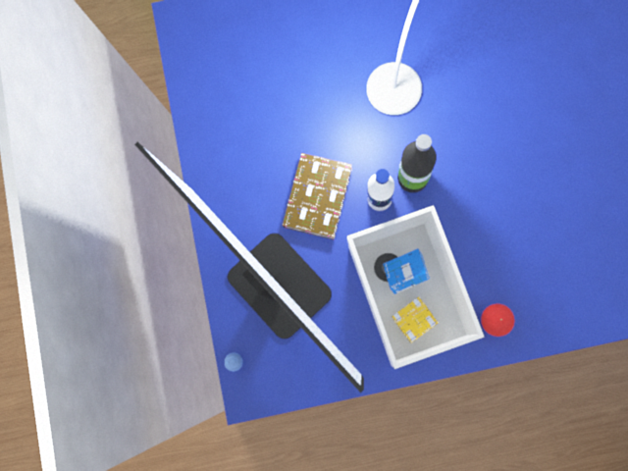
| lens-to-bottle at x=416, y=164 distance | 1.41 m. |
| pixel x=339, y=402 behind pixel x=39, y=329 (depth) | 1.32 m. |
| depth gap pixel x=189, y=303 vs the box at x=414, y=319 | 0.65 m. |
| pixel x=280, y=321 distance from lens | 1.58 m. |
